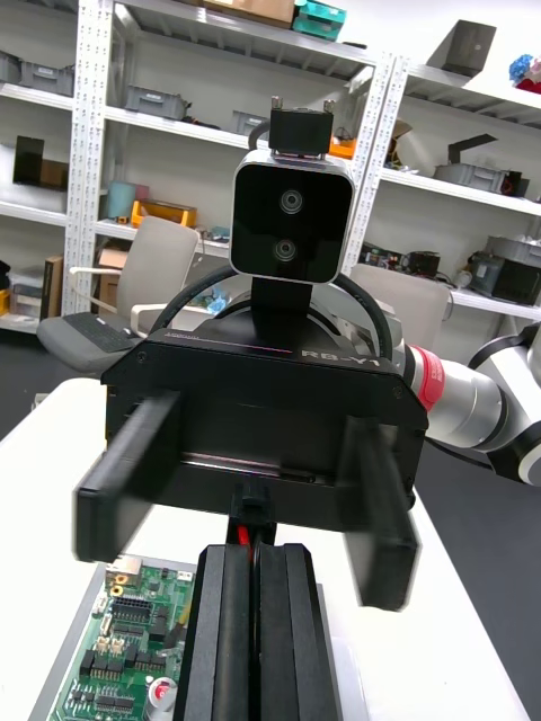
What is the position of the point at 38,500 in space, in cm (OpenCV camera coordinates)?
(-31.5, 19.7, 60.7)

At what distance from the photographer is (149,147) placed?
8.559 ft

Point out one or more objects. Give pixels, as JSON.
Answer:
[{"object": "red wire", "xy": [240, 536]}]

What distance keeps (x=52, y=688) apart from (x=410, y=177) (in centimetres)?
257.1

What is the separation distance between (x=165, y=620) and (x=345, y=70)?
8.840 ft

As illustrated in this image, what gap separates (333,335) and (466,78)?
2.587 meters

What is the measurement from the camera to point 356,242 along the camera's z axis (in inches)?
98.12

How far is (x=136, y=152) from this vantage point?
261.5 cm

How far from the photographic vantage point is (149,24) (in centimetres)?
231.0

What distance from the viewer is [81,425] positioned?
0.797 m

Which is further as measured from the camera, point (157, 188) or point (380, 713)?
point (157, 188)

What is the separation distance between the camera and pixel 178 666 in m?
0.294

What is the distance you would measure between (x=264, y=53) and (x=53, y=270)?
5.254 ft

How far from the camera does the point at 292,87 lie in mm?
2533

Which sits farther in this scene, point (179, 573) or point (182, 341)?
point (179, 573)

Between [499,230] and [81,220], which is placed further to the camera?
[499,230]

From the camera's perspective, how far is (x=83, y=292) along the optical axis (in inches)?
84.57

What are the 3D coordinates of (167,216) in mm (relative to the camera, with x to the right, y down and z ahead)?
(-548, -785, 2434)
